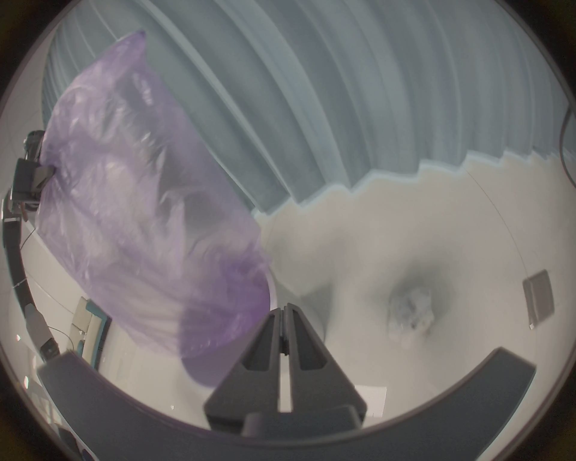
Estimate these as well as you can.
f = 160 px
the spot at pixel (280, 212) camera depth (mm): 741
measured depth of the spot at pixel (411, 248) (mm): 325
the spot at pixel (330, 210)/the spot at pixel (348, 278) farther from lens: spot at pixel (330, 210)
the spot at pixel (387, 179) z distance from camera (mm): 502
the spot at pixel (430, 219)-the spot at pixel (269, 136) closer to camera: spot at pixel (430, 219)
